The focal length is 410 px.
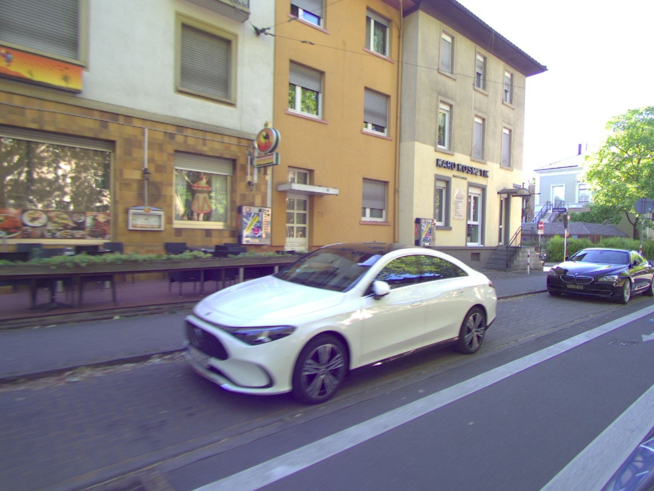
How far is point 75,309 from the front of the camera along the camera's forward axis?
618cm

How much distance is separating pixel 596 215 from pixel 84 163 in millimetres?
42877

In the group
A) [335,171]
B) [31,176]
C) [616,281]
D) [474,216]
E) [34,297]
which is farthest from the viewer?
[474,216]

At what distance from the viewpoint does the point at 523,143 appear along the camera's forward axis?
20836 mm

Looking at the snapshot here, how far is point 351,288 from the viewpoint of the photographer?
4357 millimetres

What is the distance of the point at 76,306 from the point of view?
6339 millimetres

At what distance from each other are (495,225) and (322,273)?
15.6 meters

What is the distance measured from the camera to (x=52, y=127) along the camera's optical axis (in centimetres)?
842

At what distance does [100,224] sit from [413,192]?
10.3 m

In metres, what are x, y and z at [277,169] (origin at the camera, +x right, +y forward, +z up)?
(-1.46, 12.09, 2.15)

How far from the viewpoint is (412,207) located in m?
15.3

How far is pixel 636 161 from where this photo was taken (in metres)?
37.2

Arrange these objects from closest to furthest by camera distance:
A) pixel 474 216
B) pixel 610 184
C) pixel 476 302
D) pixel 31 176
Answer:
pixel 476 302
pixel 31 176
pixel 474 216
pixel 610 184

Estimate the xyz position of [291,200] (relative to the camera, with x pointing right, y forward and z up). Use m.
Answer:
(-1.15, 13.32, 1.42)

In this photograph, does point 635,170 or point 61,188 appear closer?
point 61,188

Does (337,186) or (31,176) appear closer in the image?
(31,176)

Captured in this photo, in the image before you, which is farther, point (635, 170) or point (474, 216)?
point (635, 170)

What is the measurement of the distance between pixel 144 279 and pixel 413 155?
1020 cm

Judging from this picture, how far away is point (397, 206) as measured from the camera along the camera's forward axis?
15.6 metres

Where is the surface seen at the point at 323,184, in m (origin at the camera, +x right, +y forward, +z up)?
(-0.12, 13.25, 1.90)

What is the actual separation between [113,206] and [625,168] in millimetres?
43418

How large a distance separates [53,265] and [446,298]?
17.9 ft

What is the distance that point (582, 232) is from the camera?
3121 centimetres
